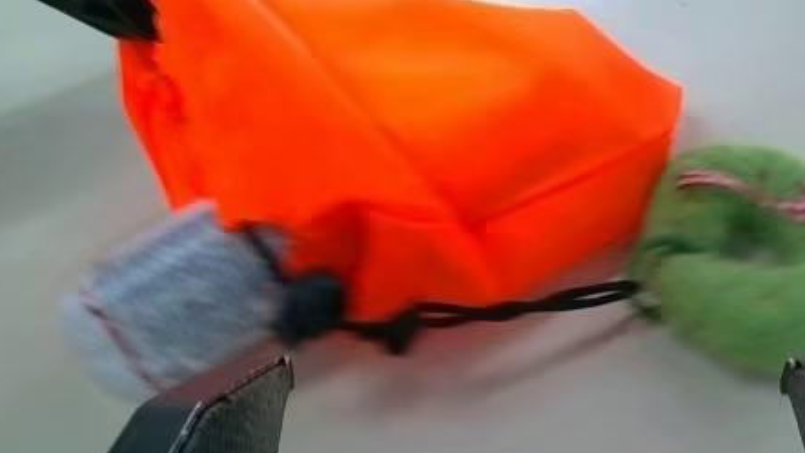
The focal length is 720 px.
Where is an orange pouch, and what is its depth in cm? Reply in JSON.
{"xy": [447, 148], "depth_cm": 17.9}
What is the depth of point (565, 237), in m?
0.198
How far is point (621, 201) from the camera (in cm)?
20.6
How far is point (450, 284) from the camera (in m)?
0.181
